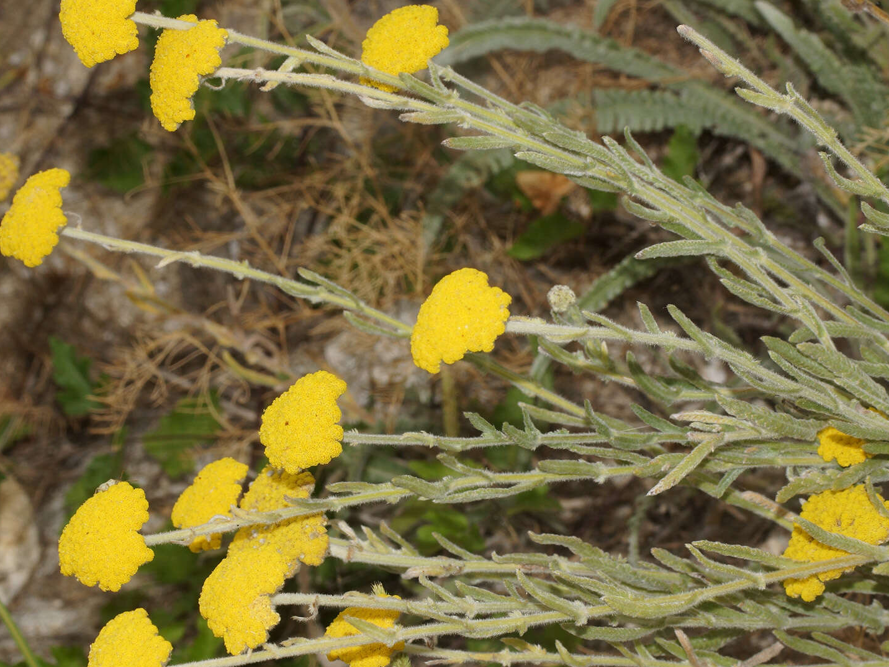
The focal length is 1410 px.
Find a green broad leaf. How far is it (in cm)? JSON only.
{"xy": [182, 435], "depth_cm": 36.1}
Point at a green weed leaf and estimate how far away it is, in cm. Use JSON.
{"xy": [72, 378], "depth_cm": 36.2}
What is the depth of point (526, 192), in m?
0.358
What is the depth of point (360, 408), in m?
0.339
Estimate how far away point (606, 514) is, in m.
0.334
